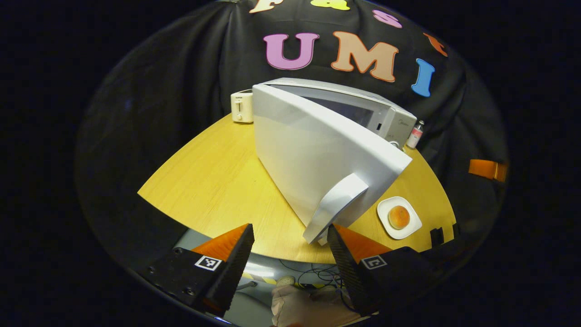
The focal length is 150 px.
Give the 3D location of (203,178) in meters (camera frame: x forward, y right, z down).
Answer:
(0.364, -0.252, 0.038)

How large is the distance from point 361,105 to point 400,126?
0.113 meters

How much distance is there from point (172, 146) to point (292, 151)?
70.9 cm

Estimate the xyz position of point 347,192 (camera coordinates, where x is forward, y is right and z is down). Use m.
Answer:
(0.110, 0.046, 0.024)

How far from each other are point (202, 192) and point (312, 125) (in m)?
0.338

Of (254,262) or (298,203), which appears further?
(254,262)

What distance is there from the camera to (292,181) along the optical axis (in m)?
0.251

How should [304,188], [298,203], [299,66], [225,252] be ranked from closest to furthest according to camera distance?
1. [225,252]
2. [304,188]
3. [298,203]
4. [299,66]

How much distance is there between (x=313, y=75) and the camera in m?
0.616

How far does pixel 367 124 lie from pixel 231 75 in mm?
865

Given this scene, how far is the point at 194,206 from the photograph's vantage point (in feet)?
0.954

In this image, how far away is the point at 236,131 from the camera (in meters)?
0.597

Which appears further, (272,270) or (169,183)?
(272,270)

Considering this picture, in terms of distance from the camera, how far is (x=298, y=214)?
0.933ft

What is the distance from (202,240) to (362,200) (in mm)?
1162

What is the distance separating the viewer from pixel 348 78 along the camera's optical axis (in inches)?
22.34

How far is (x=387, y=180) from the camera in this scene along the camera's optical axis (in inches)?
3.55

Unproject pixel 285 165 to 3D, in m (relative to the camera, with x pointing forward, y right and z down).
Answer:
(0.258, -0.010, -0.003)

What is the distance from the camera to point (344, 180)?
118 millimetres

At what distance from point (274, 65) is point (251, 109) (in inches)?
14.31

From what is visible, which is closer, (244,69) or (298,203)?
(298,203)

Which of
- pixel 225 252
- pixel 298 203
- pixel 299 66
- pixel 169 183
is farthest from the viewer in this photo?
pixel 299 66

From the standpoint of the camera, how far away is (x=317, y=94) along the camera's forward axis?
10.88 inches
